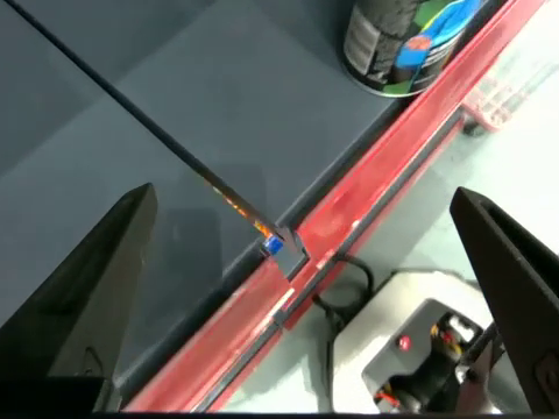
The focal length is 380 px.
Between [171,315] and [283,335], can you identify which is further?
[283,335]

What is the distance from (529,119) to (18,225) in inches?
60.70

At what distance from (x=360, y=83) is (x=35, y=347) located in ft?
0.73

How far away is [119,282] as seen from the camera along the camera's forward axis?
0.10 metres

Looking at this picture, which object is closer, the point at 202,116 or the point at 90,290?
the point at 90,290

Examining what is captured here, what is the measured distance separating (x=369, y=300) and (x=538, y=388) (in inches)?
34.50

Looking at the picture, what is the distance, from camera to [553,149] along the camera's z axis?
1.31 metres

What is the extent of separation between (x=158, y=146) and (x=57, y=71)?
87 millimetres

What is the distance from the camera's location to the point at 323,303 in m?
1.04

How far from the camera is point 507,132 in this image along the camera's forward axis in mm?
1310

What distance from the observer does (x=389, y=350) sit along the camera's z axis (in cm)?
89.9

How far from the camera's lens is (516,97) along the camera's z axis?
1.28 m

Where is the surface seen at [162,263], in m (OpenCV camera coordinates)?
(-0.062, 0.029, 0.201)

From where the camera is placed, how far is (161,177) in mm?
218

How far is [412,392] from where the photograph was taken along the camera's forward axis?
937 millimetres

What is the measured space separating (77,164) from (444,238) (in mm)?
1166

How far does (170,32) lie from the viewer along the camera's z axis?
253 mm

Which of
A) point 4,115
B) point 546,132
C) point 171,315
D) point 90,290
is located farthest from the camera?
point 546,132

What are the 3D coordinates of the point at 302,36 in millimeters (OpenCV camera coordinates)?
(15, -113, 253)

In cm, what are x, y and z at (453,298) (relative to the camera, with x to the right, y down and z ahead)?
(43.3, 22.3, 95.1)

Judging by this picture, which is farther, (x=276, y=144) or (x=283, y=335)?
(x=283, y=335)

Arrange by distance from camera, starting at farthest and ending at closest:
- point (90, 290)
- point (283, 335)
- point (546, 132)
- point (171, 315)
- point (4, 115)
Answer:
point (546, 132), point (283, 335), point (4, 115), point (171, 315), point (90, 290)

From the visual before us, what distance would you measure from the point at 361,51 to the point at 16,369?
0.21 meters
